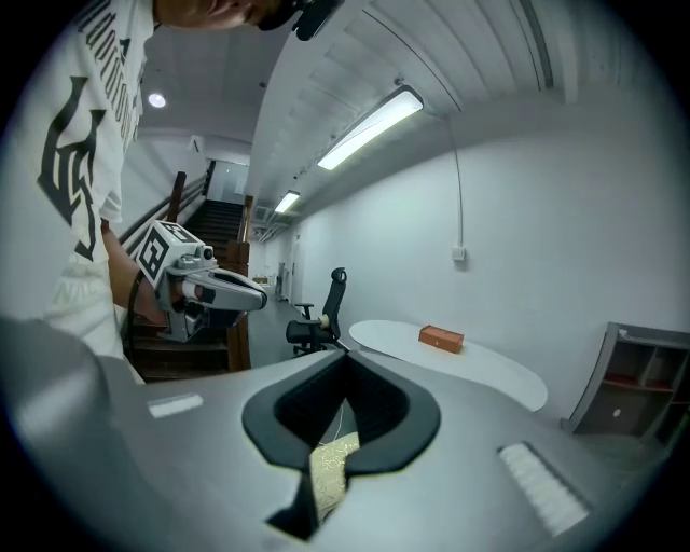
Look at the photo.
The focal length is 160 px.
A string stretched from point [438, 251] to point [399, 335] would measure 0.7 meters.
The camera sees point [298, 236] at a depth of 4.0 meters.
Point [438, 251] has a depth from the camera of 1.1 meters.
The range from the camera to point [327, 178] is 2.5 meters.
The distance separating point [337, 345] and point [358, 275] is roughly 1.1 meters.
